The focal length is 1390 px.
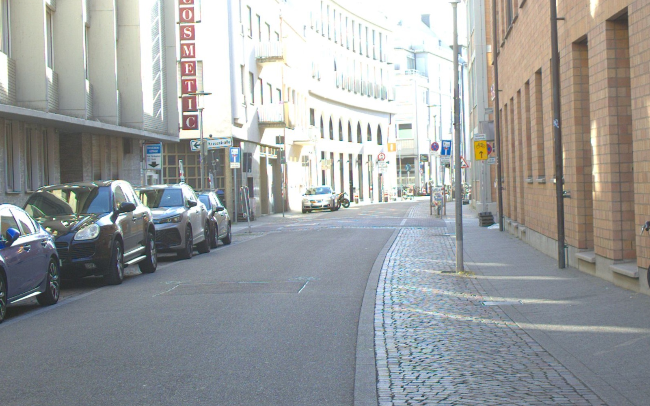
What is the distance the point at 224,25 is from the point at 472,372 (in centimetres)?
4845

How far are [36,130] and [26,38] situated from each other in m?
1.96

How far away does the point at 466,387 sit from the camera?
9.93 meters

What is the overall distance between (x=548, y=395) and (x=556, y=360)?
2.06 metres

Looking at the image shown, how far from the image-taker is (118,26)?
121ft

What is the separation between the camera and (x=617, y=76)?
18.4 meters

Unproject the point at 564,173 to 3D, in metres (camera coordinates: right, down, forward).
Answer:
(4.27, -0.52, 24.84)

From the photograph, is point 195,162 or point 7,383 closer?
point 7,383

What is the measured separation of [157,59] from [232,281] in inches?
896

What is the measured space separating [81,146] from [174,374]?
85.9ft

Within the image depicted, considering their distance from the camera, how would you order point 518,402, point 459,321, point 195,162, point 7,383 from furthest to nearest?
point 195,162, point 459,321, point 7,383, point 518,402

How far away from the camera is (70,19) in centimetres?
3310

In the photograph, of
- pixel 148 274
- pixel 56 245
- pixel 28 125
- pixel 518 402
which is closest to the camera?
pixel 518 402

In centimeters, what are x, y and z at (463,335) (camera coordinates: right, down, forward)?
(134, 127, 1351)

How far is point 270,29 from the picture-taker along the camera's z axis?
69.0 meters

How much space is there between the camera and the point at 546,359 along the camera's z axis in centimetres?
1155

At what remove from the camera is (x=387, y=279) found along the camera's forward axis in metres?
21.1

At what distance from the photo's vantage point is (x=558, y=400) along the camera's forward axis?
9.35 metres

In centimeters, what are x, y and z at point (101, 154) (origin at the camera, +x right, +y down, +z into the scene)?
(-592, -126, 3677)

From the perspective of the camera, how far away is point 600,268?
67.2ft

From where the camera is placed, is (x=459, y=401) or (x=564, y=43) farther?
(x=564, y=43)

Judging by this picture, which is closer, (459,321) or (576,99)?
(459,321)

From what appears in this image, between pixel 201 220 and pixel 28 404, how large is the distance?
20.2 meters
